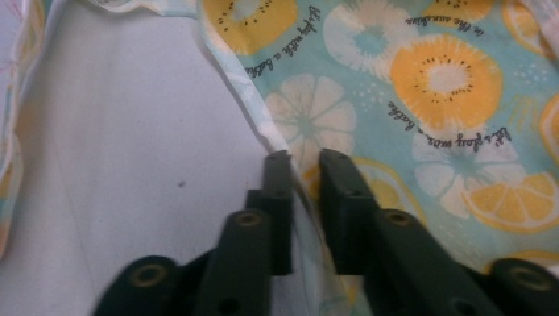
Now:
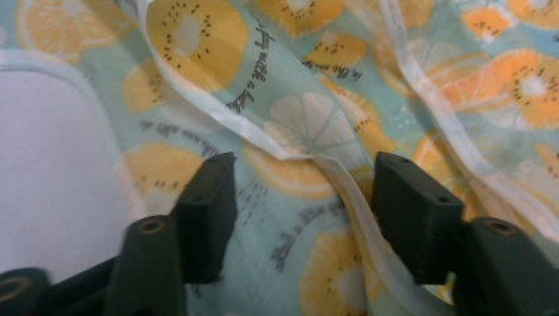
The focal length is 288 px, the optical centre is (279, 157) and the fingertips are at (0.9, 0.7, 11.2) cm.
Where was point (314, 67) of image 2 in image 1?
[431, 21]
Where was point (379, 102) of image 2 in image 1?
[506, 57]
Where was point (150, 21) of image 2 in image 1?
out of view
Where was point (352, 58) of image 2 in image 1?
[477, 13]
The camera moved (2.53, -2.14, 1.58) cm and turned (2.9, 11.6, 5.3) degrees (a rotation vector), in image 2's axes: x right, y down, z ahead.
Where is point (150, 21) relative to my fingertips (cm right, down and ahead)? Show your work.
Same point in image 1: out of view, so can't triangulate
Depth: about 10.7 cm
Right of the camera = (x - centre x) * depth / focal length = (150 - 279) * 10.7 / 288 = -4.8 cm
Down from the camera = (y - centre y) * depth / focal length = (21 - 157) * 10.7 / 288 = -5.1 cm
From the fingertips = (right, down, depth) - fingertips = (-4.8, -5.1, 10.7) - (0.9, 0.7, 11.2) = (-5.7, -5.8, -0.5) cm
Between the fingers? no
